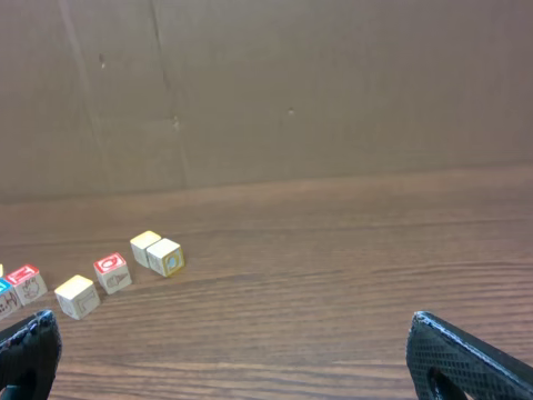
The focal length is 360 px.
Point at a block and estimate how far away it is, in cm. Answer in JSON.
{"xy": [77, 296], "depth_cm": 36.8}
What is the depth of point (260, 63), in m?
0.553
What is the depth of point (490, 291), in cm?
33.5
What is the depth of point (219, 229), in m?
0.509
